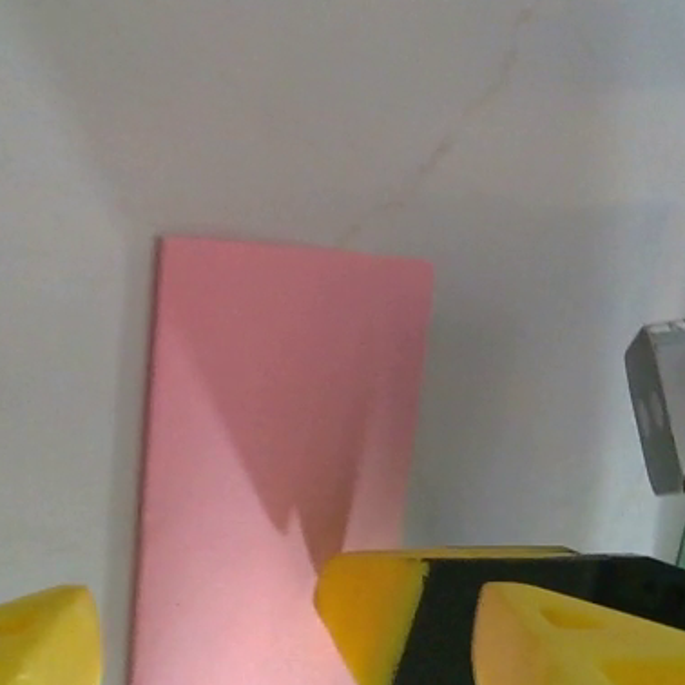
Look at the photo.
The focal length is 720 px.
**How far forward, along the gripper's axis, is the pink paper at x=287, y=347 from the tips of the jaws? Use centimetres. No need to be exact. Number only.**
9

